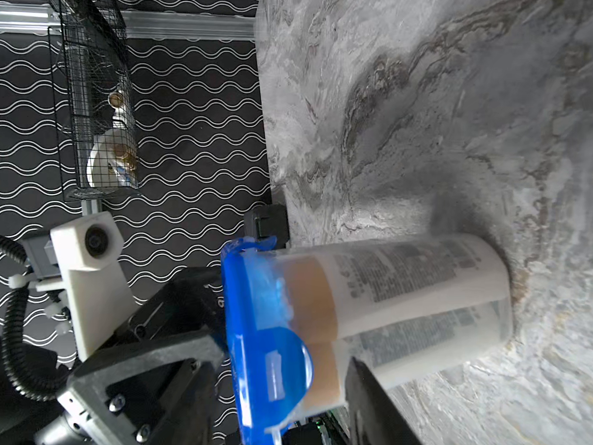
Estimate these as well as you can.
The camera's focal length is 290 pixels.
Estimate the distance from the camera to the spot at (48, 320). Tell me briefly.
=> It's about 56.3 cm away.
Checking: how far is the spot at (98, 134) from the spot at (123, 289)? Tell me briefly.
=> The distance is about 50.9 cm.
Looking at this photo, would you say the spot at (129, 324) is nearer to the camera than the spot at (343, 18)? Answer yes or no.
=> yes
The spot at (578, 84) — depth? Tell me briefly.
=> Looks like 12.3 cm.
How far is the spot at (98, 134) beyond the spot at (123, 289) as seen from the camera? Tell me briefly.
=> I'd say 37.3 cm.
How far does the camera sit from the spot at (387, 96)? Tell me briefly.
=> It's about 23.9 cm away.
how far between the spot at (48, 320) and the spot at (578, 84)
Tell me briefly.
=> The distance is about 78.5 cm.
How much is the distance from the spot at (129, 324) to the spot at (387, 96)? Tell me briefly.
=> Approximately 23.8 cm.
